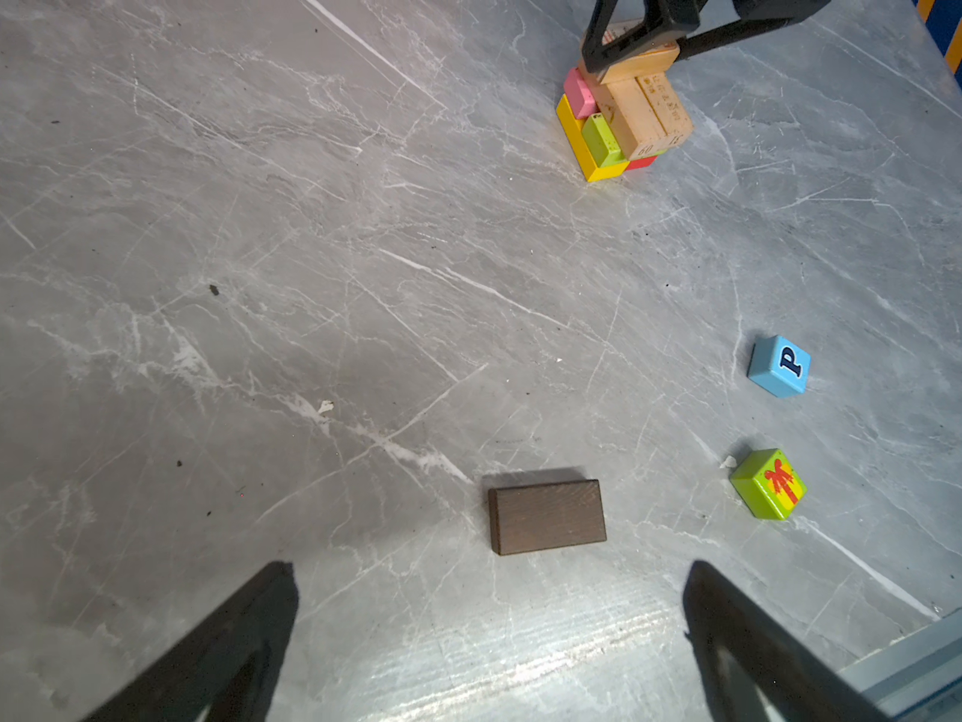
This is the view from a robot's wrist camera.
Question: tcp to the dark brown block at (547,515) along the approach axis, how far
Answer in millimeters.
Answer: 91 millimeters

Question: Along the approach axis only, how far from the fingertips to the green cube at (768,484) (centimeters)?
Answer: 12.0 centimeters

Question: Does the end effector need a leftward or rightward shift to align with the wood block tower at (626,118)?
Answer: Right

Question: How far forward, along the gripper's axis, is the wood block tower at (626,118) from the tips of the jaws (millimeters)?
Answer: 231 millimeters

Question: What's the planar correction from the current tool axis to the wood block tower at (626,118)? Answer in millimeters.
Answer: 90 millimeters right, 97 millimeters up

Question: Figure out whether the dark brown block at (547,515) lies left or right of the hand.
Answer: Right

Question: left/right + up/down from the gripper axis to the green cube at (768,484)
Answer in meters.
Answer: 0.168 meters right, 0.086 meters down

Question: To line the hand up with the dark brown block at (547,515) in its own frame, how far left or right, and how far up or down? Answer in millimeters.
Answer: 31 millimeters right, 77 millimeters down

